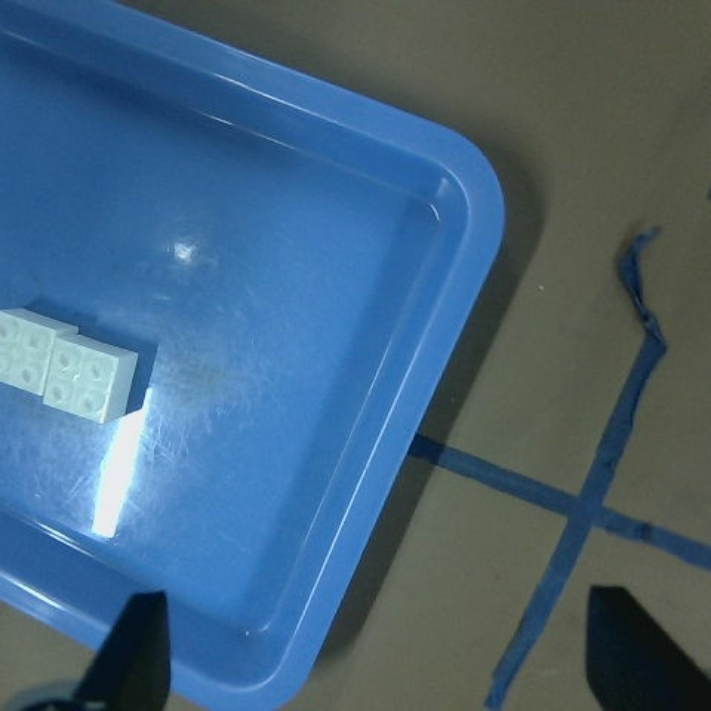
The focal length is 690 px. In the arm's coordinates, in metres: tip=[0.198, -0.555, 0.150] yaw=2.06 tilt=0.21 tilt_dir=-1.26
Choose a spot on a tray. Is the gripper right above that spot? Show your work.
Tray: pixel (439, 342)
Where the gripper would land: (418, 468)
Offset right in the picture ≈ 0.011 m
Offset up in the picture ≈ 0.057 m
Picture right, in the arm's axes = (cos(yaw), sin(yaw)) = (cos(2.06), sin(2.06)) = (-0.470, 0.883)
Picture up, in the arm's axes = (-sin(yaw), cos(yaw)) = (-0.883, -0.470)
Move = offset right × picture right + offset up × picture up = 0.011 × (-0.470, 0.883) + 0.057 × (-0.883, -0.470) = (-0.056, -0.017) m
New position = tip + move = (0.198, -0.555) + (-0.056, -0.017) = (0.142, -0.572) m
Distance to move = √((-0.056)² + (-0.017)²) = 0.059 m
Lined up (within 0.02 m)? 0.059 ≥ 0.02, so no
